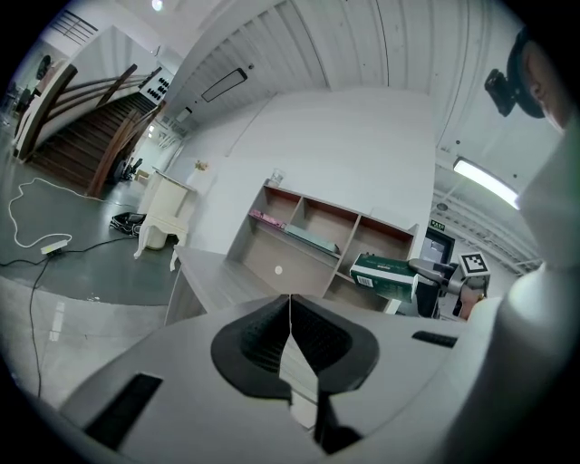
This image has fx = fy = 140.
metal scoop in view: no
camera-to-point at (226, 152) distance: 154.6 cm
